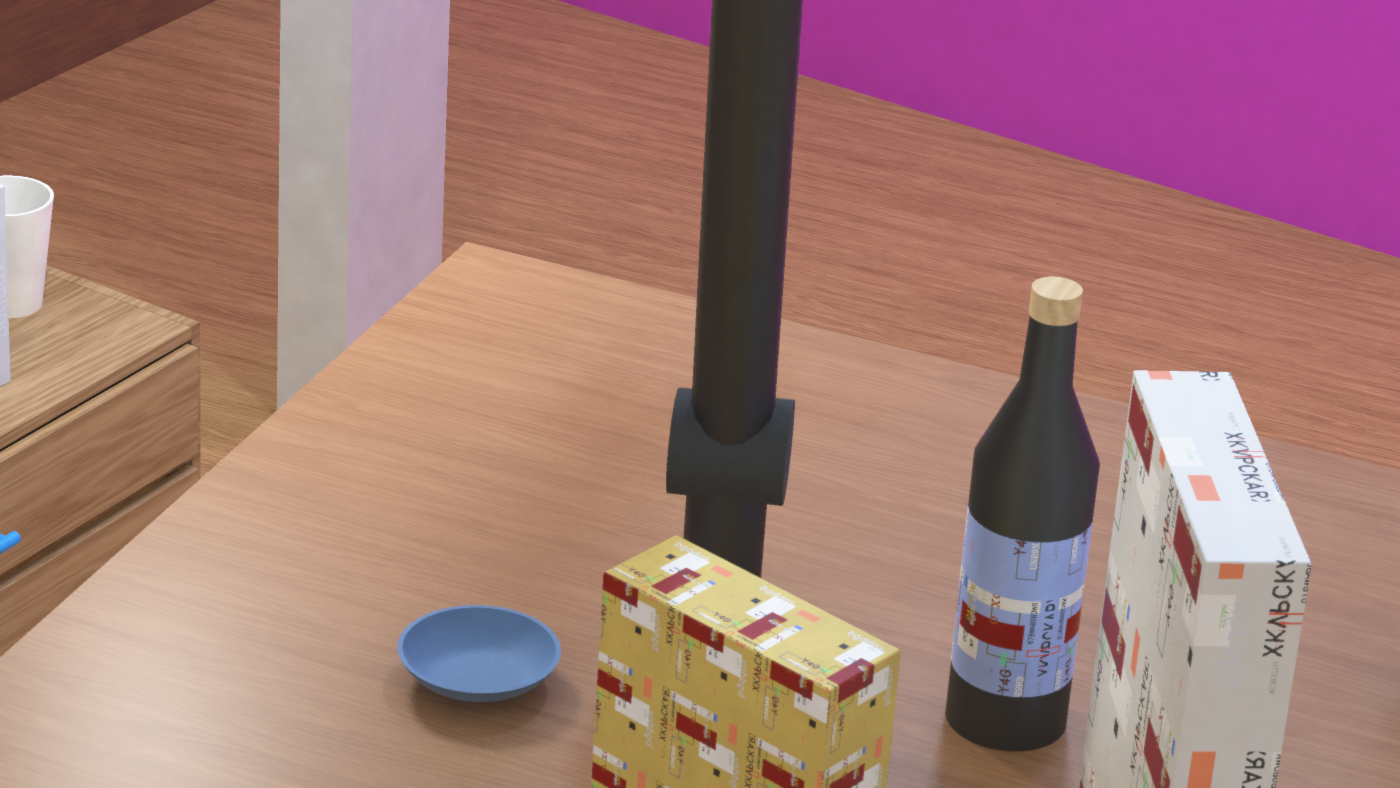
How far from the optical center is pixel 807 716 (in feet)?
6.566

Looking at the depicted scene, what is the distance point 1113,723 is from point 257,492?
2.165 ft

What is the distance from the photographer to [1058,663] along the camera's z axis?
230.0 centimetres

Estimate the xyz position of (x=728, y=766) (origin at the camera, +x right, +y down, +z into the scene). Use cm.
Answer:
(1.6, 20.3, 205.8)

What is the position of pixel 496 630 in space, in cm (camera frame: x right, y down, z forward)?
(-12.9, 15.0, 238.6)

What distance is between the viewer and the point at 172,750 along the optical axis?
7.435ft

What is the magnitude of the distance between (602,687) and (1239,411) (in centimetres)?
38.7

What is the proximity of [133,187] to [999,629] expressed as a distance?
292.3 cm

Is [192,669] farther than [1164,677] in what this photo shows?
Yes

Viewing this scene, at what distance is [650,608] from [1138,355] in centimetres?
278.0

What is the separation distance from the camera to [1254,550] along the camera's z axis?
1.968 meters

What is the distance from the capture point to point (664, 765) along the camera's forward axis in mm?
2094

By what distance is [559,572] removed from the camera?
2.473m

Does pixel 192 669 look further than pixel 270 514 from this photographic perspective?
No

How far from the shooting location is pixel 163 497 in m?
3.365

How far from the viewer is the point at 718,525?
7.630 ft

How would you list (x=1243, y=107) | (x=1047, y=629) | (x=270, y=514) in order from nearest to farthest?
(x=1047, y=629) → (x=270, y=514) → (x=1243, y=107)
